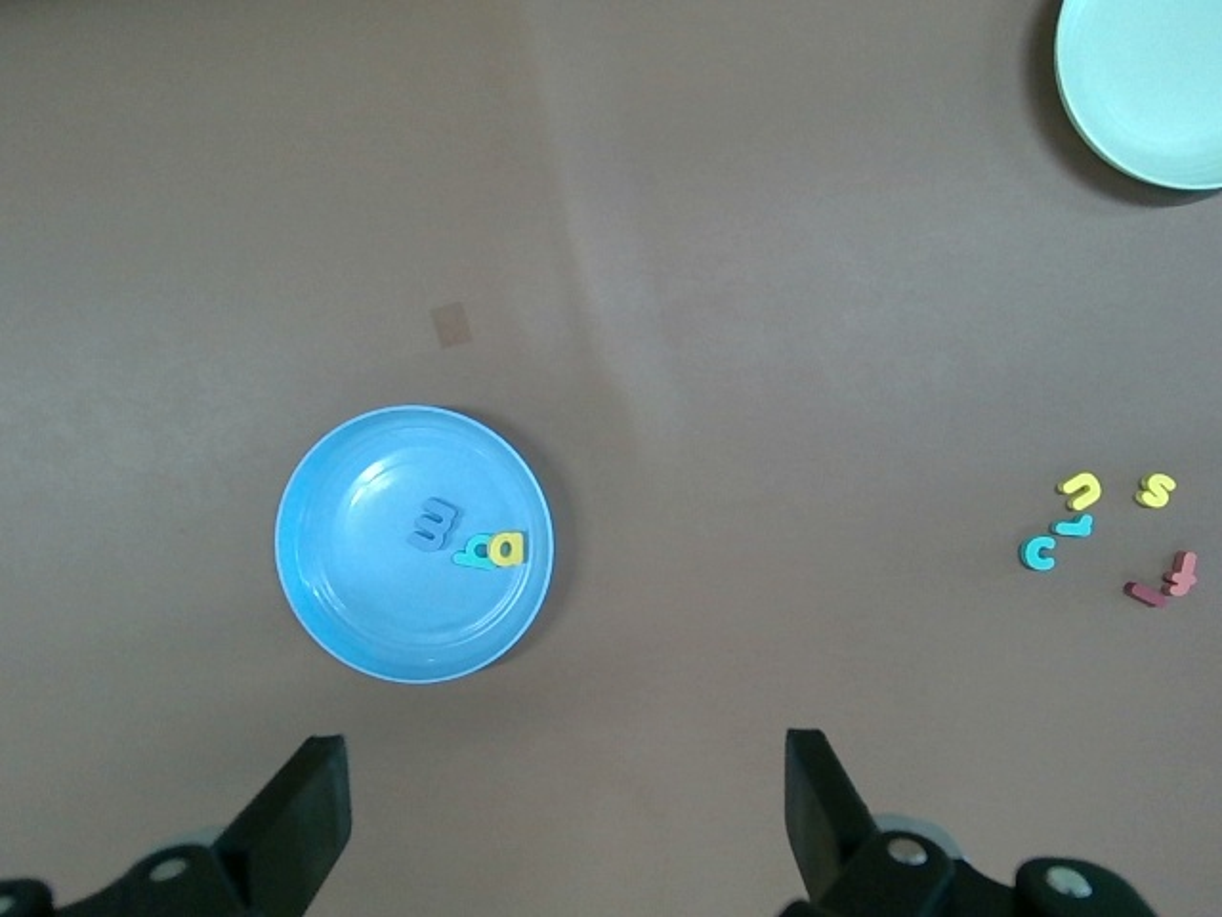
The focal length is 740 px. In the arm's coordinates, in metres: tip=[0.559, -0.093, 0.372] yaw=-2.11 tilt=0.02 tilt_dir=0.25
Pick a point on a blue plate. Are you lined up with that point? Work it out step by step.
Blue plate: pixel (405, 488)
Spot straight below the gripper: (612, 514)
Error right in the picture ≈ -0.150 m
Error up in the picture ≈ 0.022 m
Picture right, in the arm's axes = (cos(yaw), sin(yaw)) = (cos(-2.11), sin(-2.11)) = (-0.513, -0.858)
Picture up, in the arm's axes = (-sin(yaw), cos(yaw)) = (0.858, -0.513)
Move = error right · picture right + error up · picture up = -0.150 · (-0.513, -0.858) + 0.022 · (0.858, -0.513) = (0.096, 0.117) m
Goal = tip + move = (0.559, -0.093) + (0.096, 0.117) = (0.655, 0.024) m
Distance to move = √(0.096² + 0.117²) = 0.151 m
Lined up (within 0.02 m)? 0.151 ≥ 0.02, so no
